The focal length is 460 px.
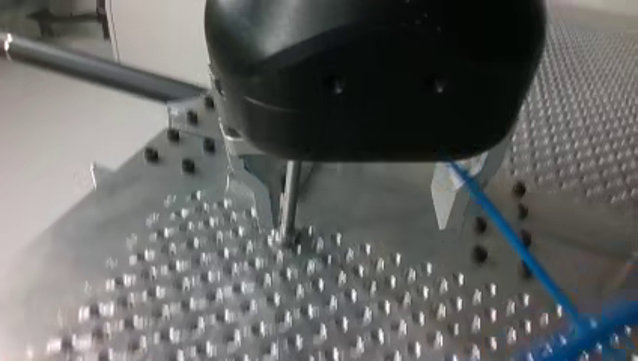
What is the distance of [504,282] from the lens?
0.290m

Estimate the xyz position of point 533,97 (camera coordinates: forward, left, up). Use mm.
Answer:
(515, -235, 110)

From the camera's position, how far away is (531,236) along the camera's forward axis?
1.076 feet

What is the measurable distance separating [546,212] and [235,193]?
0.775 feet

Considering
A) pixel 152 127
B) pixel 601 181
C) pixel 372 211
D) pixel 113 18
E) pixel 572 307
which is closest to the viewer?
pixel 572 307

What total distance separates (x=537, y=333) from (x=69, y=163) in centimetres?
147.4

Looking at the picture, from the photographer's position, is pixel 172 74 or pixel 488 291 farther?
pixel 172 74

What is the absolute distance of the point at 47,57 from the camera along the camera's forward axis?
0.501 meters

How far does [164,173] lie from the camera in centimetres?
32.7

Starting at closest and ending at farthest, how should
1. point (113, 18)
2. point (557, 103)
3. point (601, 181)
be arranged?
point (601, 181) < point (557, 103) < point (113, 18)

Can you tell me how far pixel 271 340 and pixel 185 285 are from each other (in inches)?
2.34

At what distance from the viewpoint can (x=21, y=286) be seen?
0.789 ft

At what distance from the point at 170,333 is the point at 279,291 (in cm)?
6.2

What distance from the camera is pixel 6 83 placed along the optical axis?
5.561 ft

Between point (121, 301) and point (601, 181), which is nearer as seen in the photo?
point (121, 301)

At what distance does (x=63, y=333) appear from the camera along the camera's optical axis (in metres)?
0.223

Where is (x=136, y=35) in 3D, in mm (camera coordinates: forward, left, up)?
(1727, 707, 600)

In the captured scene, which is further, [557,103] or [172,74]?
[172,74]

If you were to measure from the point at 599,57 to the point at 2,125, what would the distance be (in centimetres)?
168.6

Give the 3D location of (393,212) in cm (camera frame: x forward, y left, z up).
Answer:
(32.9, -5.0, -1.3)

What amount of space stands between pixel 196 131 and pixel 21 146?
1368 millimetres

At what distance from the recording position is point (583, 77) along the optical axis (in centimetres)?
58.0

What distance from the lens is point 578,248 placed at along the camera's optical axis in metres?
0.325
